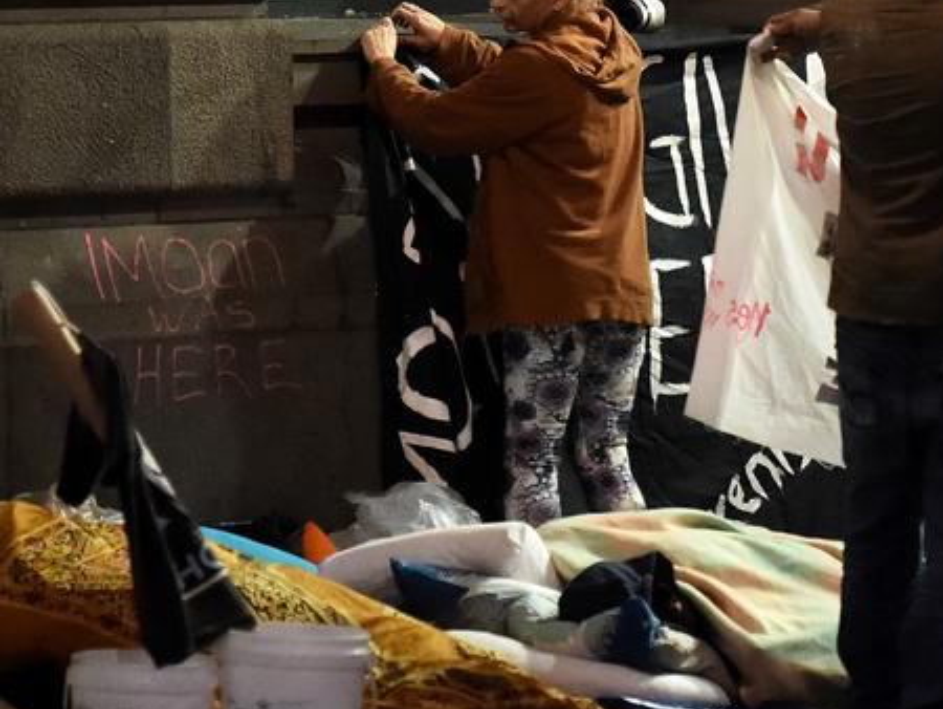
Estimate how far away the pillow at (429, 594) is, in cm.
1345.6
